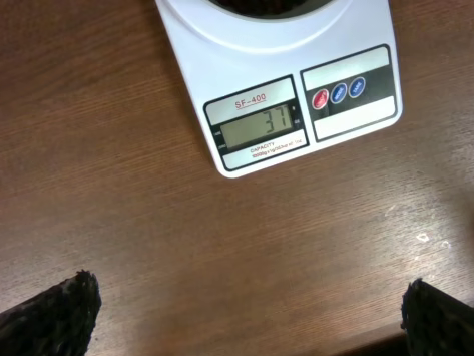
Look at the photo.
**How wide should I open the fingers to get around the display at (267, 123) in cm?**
1.9

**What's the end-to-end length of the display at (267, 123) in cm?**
5.1

